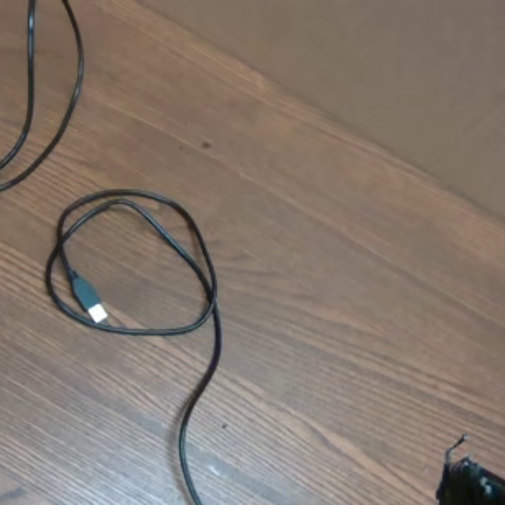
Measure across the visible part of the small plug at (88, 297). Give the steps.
True size ≈ 4.8 cm
Endpoints: (73, 273), (102, 321)
Apparent size = √((102 − 73)² + (321 − 273)²) = 56 px
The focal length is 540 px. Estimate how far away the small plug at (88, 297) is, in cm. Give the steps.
Distance from the camera = focal length × true size / apparent size = 540 × 4.8 / 56 = 46.3 cm
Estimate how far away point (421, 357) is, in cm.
53.6
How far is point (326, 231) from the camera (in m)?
0.57
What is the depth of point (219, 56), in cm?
64.8
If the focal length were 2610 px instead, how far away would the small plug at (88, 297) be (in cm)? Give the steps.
Distance from the camera = focal length × true size / apparent size = 2610 × 4.8 / 56 = 223.7 cm
